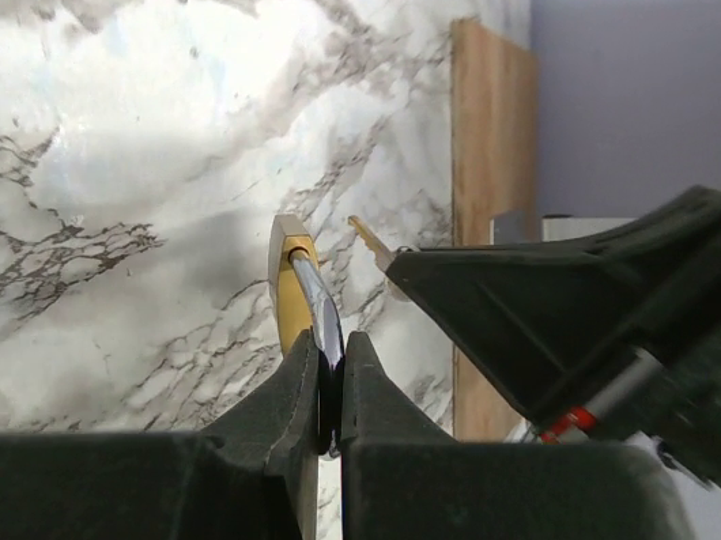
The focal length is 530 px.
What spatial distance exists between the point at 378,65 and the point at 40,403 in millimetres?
277

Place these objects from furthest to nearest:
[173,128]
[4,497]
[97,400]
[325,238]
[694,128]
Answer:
[694,128]
[325,238]
[173,128]
[97,400]
[4,497]

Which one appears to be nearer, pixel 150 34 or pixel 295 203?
pixel 150 34

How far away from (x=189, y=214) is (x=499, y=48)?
0.397 metres

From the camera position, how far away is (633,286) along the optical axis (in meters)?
0.179

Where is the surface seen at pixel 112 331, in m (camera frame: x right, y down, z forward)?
(-0.095, 0.023, 0.202)

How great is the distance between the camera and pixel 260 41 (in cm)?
25.9

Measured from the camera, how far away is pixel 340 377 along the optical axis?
4.34 inches

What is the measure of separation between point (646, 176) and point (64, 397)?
62.1 cm

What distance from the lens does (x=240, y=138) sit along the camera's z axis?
0.828ft

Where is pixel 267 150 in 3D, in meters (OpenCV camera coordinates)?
(-0.047, -0.060, 0.269)

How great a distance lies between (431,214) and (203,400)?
0.850 feet

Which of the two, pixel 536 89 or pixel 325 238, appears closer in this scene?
pixel 325 238

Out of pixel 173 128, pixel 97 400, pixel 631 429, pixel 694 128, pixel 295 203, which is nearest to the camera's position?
pixel 631 429

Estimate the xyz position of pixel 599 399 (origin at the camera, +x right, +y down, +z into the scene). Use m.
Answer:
(0.081, 0.044, 0.178)

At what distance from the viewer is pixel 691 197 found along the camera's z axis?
0.190 metres

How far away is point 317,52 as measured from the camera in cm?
29.8

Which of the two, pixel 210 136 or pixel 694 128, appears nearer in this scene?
pixel 210 136

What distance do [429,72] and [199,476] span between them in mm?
422

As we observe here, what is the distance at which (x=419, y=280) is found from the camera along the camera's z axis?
0.216 m

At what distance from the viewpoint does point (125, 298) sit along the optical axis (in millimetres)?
207

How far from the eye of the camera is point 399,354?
1.338ft

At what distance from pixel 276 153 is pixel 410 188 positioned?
0.152m
